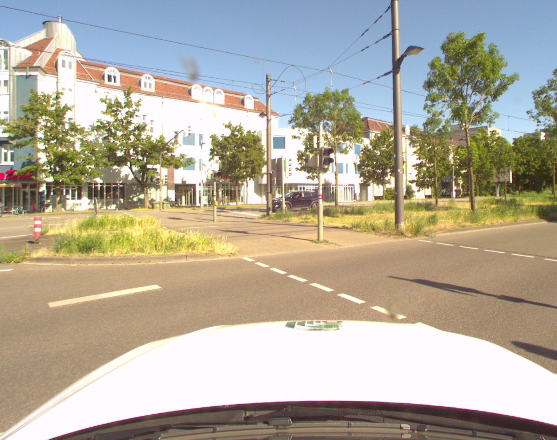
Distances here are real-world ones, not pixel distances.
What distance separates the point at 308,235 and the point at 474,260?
5.51 meters

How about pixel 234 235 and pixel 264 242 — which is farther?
pixel 234 235

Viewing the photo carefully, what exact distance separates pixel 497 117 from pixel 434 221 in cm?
634

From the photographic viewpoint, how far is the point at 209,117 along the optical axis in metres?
47.9

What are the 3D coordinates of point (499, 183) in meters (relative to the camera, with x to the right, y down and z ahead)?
(37.77, -6.06, 56.14)

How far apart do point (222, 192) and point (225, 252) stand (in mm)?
42049

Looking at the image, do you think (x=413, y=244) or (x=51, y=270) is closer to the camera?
(x=51, y=270)

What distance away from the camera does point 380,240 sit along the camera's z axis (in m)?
10.4

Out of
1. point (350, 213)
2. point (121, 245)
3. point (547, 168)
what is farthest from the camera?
point (547, 168)

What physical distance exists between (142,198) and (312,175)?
67.5 feet

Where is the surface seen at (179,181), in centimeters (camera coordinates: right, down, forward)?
(-1249, -500, 4608)

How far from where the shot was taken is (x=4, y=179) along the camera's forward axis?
118ft

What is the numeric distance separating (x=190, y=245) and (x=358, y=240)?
4.86m

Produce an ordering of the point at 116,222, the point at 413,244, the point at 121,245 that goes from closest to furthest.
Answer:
the point at 121,245
the point at 413,244
the point at 116,222

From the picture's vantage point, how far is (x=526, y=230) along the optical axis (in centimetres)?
1251

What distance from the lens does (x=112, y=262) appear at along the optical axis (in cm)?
785

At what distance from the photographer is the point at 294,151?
50165 mm

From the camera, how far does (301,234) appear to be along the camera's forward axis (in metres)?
12.2

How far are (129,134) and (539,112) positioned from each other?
1368 inches

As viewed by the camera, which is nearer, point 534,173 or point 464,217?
point 464,217

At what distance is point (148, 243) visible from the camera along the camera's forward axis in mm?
8667

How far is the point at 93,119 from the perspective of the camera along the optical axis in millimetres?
39941

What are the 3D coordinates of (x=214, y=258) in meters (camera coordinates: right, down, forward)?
(-1.42, 0.85, 8.25)
